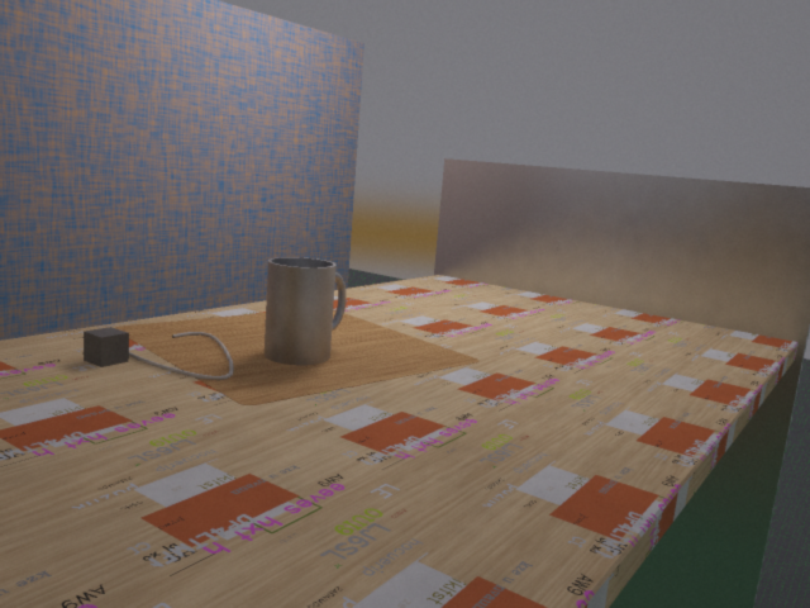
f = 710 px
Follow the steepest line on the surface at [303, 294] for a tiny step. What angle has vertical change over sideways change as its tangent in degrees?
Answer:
About 90 deg.
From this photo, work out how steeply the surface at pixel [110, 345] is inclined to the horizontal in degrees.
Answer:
About 90 deg.
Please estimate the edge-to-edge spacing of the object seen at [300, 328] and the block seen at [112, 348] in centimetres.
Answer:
About 14 cm.
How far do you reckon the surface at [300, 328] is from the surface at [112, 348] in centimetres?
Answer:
About 19 cm.
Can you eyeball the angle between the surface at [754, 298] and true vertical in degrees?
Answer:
About 0 deg.
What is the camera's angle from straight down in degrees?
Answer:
About 79 deg.
